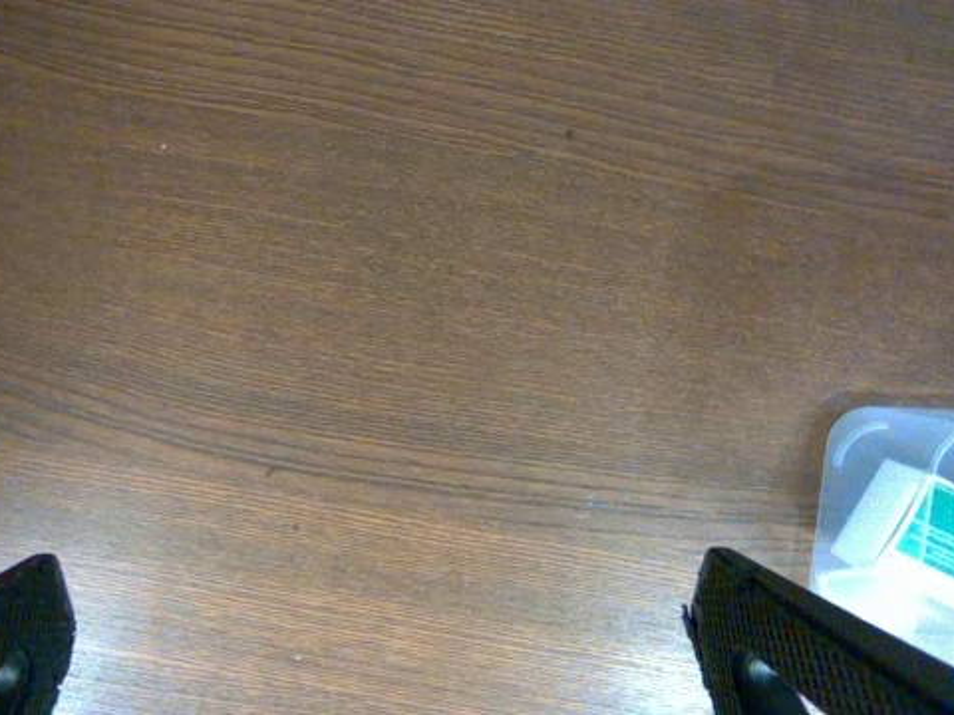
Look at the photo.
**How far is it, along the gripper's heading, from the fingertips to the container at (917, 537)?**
0.147 metres.

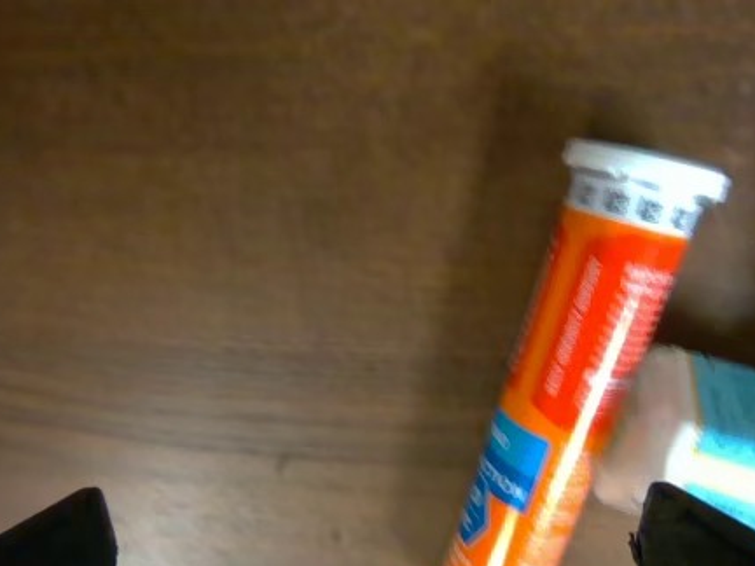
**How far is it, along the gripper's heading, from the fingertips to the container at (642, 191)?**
0.042 metres.

